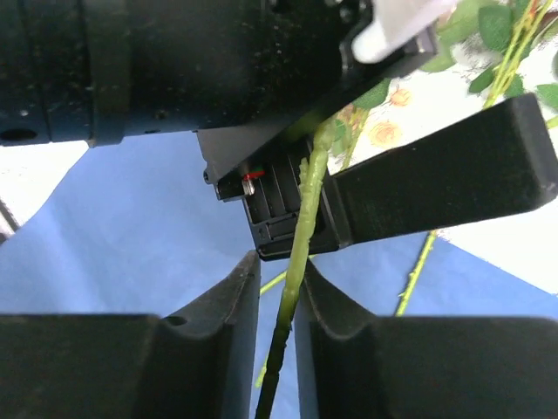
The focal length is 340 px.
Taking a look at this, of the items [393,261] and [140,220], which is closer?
[393,261]

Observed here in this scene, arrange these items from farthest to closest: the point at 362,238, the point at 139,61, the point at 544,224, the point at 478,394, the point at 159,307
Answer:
the point at 159,307
the point at 544,224
the point at 362,238
the point at 139,61
the point at 478,394

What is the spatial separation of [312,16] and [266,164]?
6.2 centimetres

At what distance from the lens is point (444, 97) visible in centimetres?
30.7

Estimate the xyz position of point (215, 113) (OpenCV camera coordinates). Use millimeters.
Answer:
(-15, -24, 83)

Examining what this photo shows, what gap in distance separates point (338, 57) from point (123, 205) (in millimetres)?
341

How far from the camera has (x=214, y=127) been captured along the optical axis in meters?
0.092

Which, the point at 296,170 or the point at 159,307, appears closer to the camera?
the point at 296,170

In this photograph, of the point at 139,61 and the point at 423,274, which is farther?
the point at 423,274

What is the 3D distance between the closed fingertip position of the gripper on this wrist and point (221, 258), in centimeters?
19.1

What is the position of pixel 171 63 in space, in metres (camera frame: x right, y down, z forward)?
(-0.021, -0.029, 0.066)

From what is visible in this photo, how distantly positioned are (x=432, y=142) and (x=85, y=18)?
0.235 feet

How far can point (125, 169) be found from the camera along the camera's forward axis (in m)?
0.369

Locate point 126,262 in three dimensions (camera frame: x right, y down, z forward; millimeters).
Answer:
(-153, 49, 342)

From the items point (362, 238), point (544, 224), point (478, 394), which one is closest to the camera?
point (478, 394)

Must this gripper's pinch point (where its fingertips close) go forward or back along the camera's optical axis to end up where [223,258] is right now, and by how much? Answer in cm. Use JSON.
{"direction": "forward", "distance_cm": 18.1}

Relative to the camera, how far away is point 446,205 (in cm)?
8.0

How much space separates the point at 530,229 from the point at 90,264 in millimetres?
404

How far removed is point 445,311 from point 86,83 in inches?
11.57

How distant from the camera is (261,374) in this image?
304 millimetres

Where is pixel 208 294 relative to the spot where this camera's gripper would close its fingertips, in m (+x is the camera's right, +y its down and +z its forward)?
(-0.018, 0.003, -0.055)

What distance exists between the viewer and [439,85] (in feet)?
1.017

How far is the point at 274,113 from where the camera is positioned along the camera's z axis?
8.4 centimetres

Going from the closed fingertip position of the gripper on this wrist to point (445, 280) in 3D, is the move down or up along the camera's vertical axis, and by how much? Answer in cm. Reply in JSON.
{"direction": "down", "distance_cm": 3.6}

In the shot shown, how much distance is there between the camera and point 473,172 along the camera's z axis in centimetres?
7.3

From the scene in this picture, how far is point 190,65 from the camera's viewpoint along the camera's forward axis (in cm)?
6.8

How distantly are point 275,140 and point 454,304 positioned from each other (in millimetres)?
253
